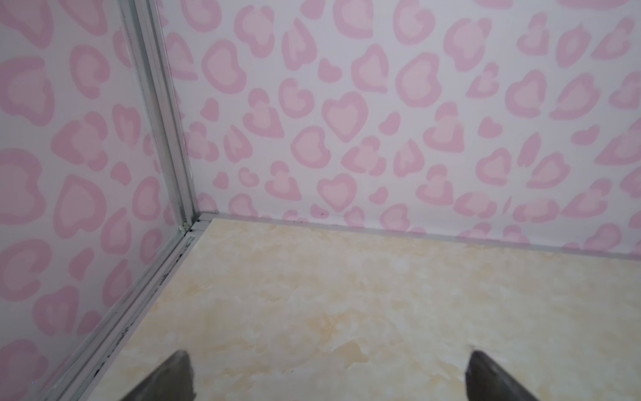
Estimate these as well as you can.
> Can you measure the spot at <584, 307> to the spot at <158, 125>?
Options: 17.5 cm | 138.8 cm | 69.5 cm | 34.8 cm
69.5 cm
> For this image, determine the depth of the spot at <47, 238>.
Options: 15.8 cm | 7.6 cm | 68.4 cm | 32.9 cm
32.9 cm
> Does the spot at <638, 107> appear deeper in the image than the spot at <483, 389>?
Options: No | Yes
Yes
> Is distance camera to the spot at <373, 339> smaller than 24 cm?
Options: No | Yes
No
> distance camera the spot at <409, 267>
Options: 84.6 cm | 45.4 cm | 24.3 cm
45.4 cm
> Estimate the true distance between the spot at <483, 389> and the spot at <47, 238>.
Options: 43.4 cm | 23.1 cm
43.4 cm
> At what distance from the camera does the spot at <158, 125> appear?
Options: 47.3 cm | 68.8 cm | 32.5 cm
47.3 cm
> How far apart, point to point, are the spot at <373, 339> and the spot at <638, 107>?
Options: 49.9 cm | 23.1 cm
49.9 cm
